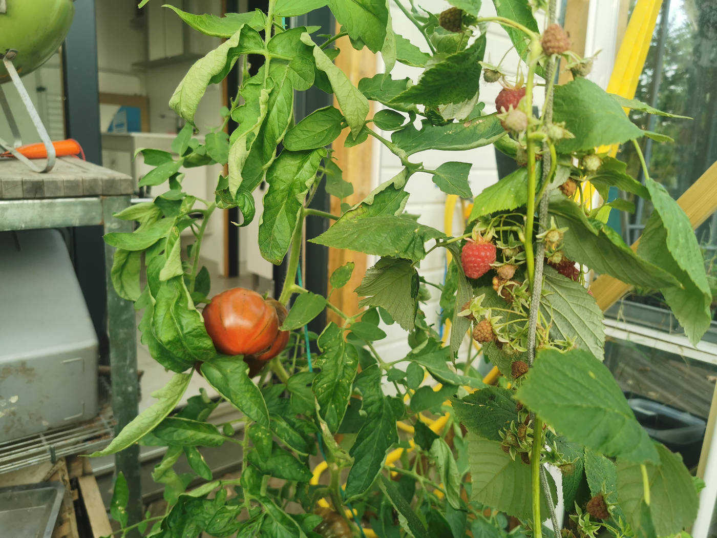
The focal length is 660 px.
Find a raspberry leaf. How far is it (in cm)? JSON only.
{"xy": [584, 404], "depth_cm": 40.9}
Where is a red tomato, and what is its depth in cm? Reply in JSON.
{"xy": [241, 322], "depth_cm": 68.6}
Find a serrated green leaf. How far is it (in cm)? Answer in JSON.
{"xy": [677, 261], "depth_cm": 42.9}
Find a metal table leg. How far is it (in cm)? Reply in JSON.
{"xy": [123, 359], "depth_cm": 84.5}
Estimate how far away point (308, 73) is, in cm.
55.0
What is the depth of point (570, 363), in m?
0.42
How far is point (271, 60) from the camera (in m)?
0.56
